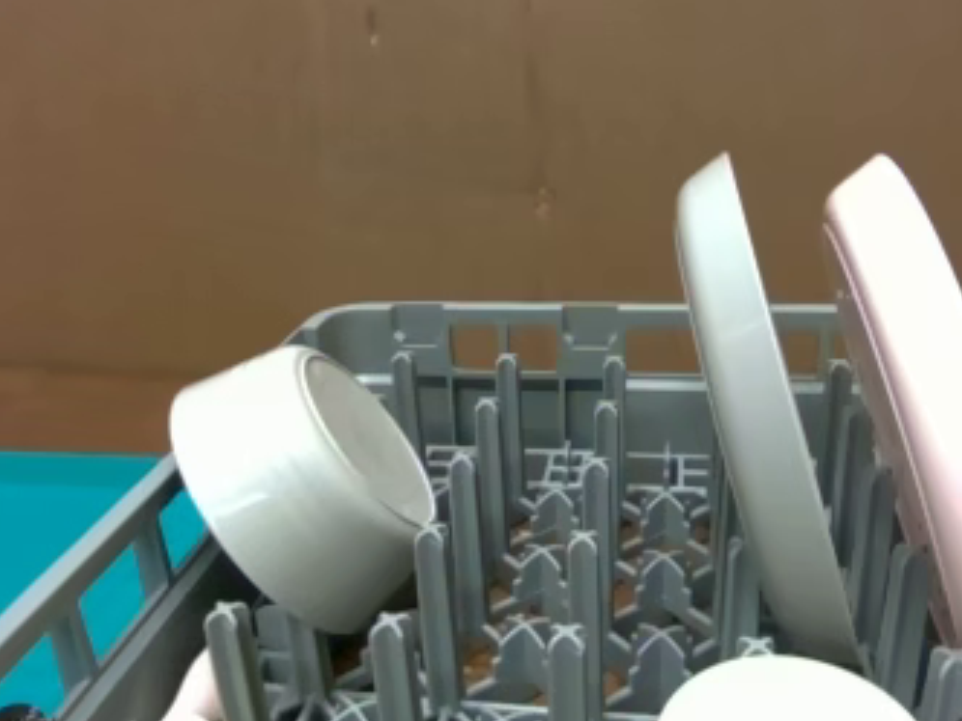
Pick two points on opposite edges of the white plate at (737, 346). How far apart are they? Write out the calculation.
Physical size ≈ 2.1 cm
Edge pixels: (719, 431), (794, 410)
Apparent size = √((794 - 719)² + (431 - 410)²) = 78 px
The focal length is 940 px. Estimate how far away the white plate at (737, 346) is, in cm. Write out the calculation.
Distance = focal length × physical size / apparent size = 940 × 2.1 / 78 = 25.3 cm
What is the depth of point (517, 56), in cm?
56.8
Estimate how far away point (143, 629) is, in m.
0.331
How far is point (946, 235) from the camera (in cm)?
54.7
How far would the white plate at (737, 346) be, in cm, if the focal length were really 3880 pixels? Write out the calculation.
Distance = focal length × physical size / apparent size = 3880 × 2.1 / 78 = 104.5 cm
